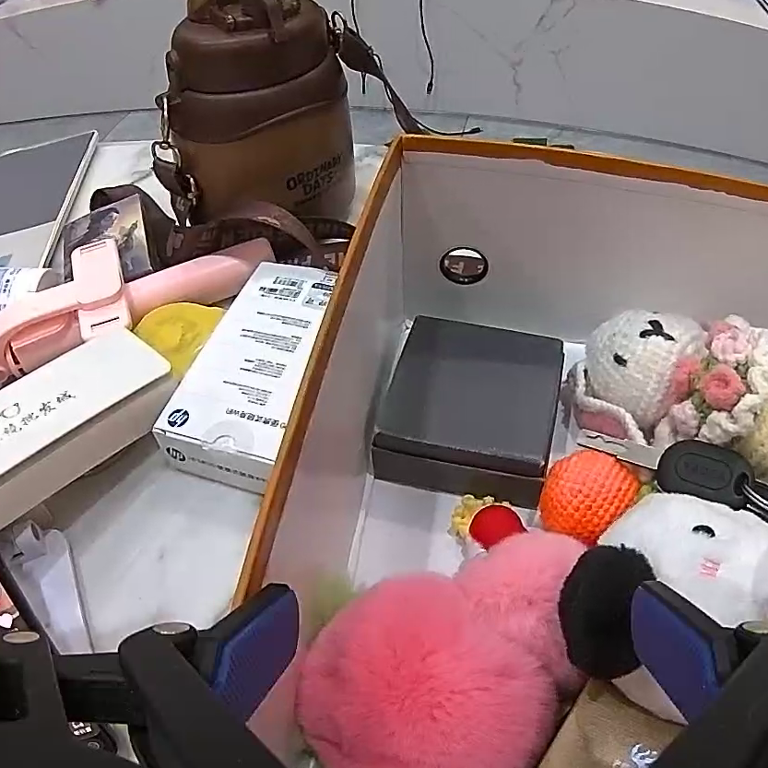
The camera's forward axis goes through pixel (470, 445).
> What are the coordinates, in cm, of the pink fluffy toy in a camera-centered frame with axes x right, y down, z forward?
-1.1, 6.7, 19.3
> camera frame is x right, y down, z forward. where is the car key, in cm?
9.0, 1.3, 25.0
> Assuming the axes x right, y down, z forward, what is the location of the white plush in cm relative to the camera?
7.3, 3.5, 19.2
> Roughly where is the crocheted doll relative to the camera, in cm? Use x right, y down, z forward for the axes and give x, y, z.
9.0, -1.7, 25.2
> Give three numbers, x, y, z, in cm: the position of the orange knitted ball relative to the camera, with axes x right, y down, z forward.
4.6, 2.3, 25.9
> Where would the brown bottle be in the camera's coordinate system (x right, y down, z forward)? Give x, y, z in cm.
-10.7, -16.9, 31.2
